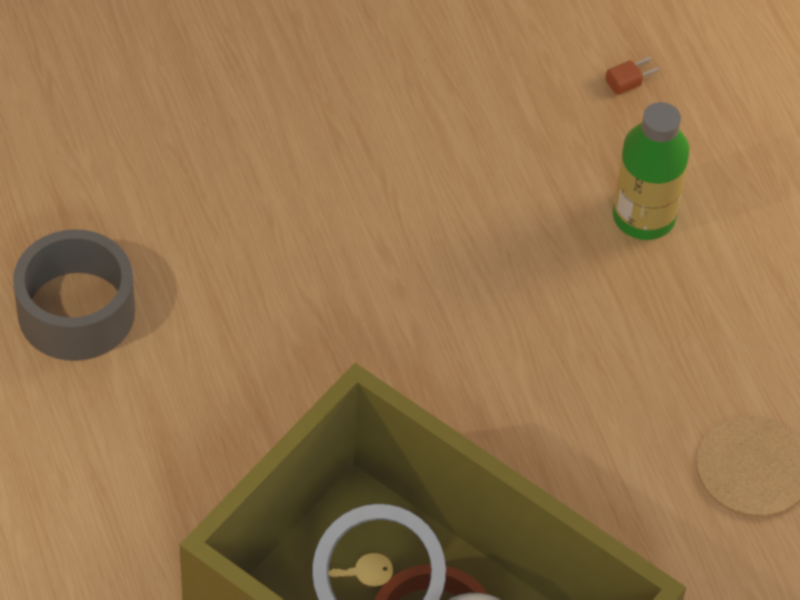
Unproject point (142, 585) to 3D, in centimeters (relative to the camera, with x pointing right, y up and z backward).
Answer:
(-19.3, -21.4, -212.5)

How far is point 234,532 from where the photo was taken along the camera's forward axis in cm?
205.1

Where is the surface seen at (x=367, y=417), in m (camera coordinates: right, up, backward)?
(-0.024, -0.088, -2.120)

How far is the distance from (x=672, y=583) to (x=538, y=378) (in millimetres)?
287

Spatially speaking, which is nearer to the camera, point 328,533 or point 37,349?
point 328,533

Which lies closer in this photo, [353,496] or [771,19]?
[353,496]

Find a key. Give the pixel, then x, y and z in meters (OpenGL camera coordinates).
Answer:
(368, 571), at (-0.024, -0.204, -2.131)

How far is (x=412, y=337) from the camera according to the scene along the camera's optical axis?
226.0cm

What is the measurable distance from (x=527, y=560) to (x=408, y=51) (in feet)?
1.72

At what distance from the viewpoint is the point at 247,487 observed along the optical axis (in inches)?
80.20

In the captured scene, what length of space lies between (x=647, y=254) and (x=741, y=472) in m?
0.22

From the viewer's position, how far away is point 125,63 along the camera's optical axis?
94.84 inches

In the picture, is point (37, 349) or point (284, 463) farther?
point (37, 349)

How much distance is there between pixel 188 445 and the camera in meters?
2.20

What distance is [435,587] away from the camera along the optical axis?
2.03 meters

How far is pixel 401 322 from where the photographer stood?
7.442ft

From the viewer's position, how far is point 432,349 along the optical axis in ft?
7.40

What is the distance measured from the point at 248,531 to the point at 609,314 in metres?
0.38
